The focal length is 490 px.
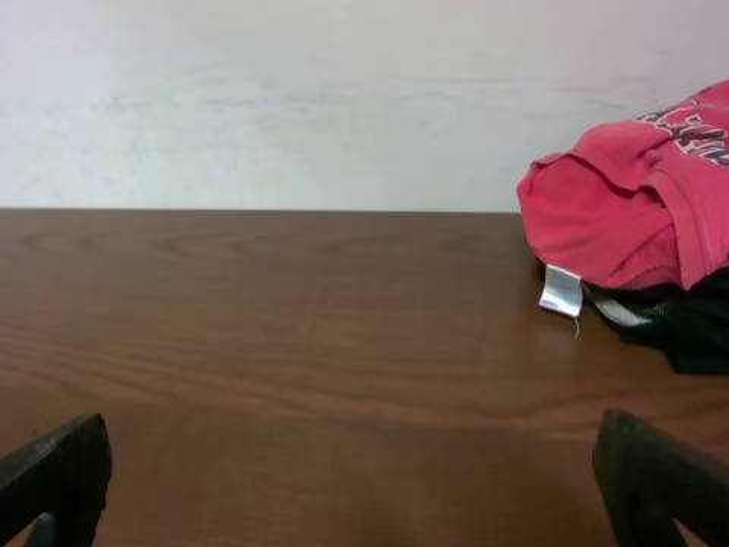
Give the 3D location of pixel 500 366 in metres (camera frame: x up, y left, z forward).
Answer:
(-0.069, -0.100, 0.369)

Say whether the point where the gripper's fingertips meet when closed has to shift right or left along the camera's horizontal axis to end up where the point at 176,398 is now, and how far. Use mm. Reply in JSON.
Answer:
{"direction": "left", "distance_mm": 133}

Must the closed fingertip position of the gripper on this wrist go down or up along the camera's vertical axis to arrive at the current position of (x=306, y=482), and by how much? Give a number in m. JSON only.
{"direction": "down", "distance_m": 0.089}

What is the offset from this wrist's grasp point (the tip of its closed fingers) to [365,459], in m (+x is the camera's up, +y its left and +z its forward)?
(-0.080, -0.004, 0.208)

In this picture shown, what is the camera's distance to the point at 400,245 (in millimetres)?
547

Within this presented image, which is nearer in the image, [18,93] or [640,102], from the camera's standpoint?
[640,102]

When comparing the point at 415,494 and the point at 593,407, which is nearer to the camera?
the point at 415,494

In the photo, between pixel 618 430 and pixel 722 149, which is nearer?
pixel 618 430

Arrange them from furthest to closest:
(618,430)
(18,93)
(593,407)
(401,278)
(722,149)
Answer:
(18,93) > (401,278) > (722,149) > (593,407) > (618,430)

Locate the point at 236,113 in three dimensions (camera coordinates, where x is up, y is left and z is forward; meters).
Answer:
(0.195, 0.156, 0.592)

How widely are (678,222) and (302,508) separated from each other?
0.302m

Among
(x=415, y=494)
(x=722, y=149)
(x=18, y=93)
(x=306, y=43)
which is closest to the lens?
(x=415, y=494)

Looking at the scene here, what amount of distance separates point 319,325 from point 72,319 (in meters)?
0.237

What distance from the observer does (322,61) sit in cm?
54.8

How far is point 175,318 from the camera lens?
44.5 centimetres

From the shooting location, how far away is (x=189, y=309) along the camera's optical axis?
17.98 inches

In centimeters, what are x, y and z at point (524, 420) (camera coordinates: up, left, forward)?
(-9.5, -10.4, 32.4)

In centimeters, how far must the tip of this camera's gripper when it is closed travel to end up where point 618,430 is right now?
4.9

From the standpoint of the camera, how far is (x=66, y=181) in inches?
26.61

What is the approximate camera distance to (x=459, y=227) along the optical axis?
58.1cm

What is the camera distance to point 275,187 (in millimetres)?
634

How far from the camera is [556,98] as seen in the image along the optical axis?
0.534 metres

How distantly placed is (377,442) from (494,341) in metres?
0.137

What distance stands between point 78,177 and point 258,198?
26.4 centimetres

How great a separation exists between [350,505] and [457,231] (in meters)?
0.362

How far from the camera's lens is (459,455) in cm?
30.2

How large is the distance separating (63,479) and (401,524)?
221 mm
